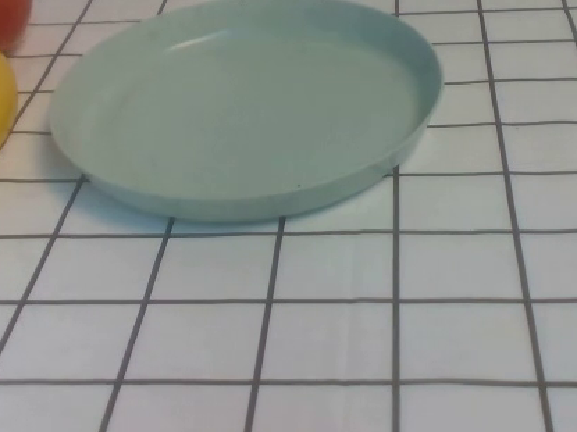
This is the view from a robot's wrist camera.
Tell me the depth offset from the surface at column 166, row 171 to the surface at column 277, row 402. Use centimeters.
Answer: Approx. -10.8 cm
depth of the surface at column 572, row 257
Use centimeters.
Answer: Approx. 32.2 cm
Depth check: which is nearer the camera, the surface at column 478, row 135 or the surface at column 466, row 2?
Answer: The surface at column 478, row 135
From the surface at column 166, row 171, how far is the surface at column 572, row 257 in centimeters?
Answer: Approx. 18.1 cm
